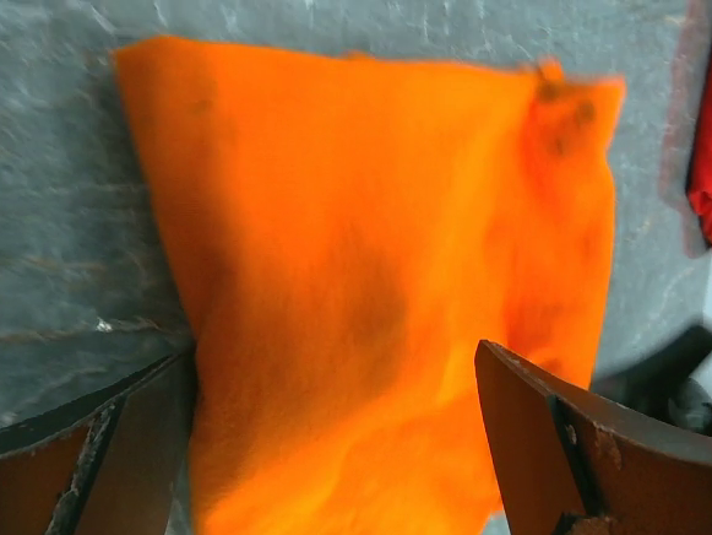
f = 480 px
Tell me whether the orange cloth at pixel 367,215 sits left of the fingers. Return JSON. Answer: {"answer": false}
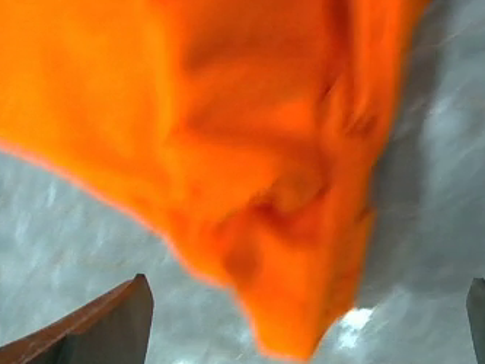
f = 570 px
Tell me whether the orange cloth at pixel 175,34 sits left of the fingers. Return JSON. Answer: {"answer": true}
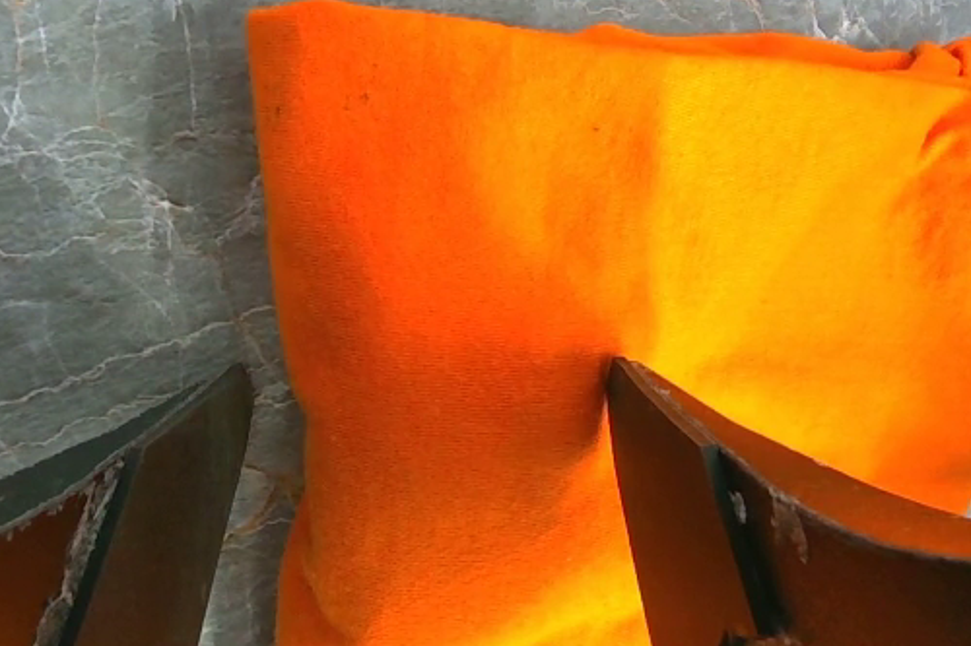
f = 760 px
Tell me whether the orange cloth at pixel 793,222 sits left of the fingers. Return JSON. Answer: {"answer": false}
